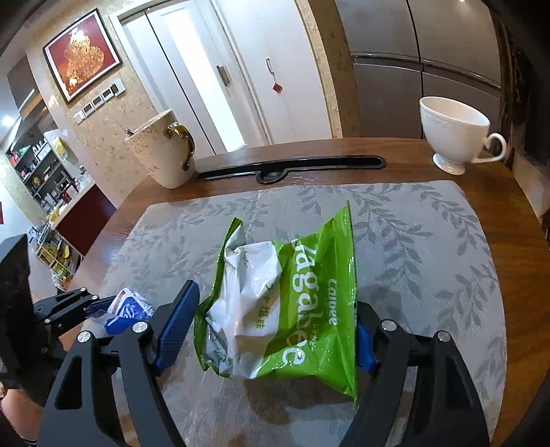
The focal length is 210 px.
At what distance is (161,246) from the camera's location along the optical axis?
23.7cm

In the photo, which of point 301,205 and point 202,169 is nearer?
point 301,205

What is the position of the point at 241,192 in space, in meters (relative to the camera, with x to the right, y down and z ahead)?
(-0.030, -0.049, 0.253)

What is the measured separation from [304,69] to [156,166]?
123.3 cm

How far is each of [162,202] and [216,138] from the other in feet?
5.93

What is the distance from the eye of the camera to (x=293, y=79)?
1154 mm

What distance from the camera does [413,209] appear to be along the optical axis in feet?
0.51

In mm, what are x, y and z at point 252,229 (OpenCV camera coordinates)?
(-13, -3, 204)

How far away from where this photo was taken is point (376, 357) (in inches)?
2.48

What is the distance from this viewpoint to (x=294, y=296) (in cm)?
9.5

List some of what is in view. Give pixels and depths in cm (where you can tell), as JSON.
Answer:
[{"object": "round wooden table", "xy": [516, 241]}, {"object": "green snack bag", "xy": [292, 303], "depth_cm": 9.4}]

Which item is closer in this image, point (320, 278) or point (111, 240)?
point (320, 278)

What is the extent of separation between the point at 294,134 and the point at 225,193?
1.59 meters

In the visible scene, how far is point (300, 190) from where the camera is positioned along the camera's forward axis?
218 mm

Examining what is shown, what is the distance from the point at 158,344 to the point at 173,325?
1.3 centimetres

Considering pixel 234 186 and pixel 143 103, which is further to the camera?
pixel 143 103

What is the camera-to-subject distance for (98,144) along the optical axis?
3.790 feet

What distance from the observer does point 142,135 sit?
0.24 m
